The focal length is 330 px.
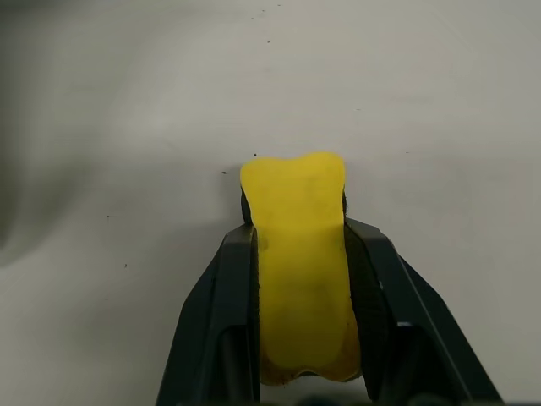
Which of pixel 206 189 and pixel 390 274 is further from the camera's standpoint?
pixel 206 189

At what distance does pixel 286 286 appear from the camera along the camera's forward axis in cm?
8.6

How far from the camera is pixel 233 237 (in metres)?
0.085

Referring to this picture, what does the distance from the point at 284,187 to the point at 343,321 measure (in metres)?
0.041

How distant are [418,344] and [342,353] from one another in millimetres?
23

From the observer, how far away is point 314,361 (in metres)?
0.078

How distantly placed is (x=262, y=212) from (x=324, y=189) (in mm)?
21

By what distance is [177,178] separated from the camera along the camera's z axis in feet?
0.388

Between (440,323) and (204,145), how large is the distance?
0.309 ft

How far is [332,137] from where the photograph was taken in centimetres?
12.8

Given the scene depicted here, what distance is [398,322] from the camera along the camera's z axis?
0.202ft

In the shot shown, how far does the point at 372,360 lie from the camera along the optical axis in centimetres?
7.2

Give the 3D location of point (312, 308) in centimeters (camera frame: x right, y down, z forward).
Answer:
(1.2, 2.7, 8.4)

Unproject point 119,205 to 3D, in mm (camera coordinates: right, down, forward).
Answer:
(-49, 1, 112)

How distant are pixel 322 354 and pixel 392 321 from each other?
0.024m

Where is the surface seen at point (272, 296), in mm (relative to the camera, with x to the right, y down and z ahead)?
(2, 24, 84)

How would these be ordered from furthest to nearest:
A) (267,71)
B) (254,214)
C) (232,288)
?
(267,71), (254,214), (232,288)

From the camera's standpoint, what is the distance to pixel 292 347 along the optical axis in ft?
0.260

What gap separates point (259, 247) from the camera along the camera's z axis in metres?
0.090

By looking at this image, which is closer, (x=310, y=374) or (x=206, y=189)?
(x=310, y=374)

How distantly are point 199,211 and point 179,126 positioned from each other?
0.117ft

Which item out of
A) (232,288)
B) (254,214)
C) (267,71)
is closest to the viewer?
(232,288)
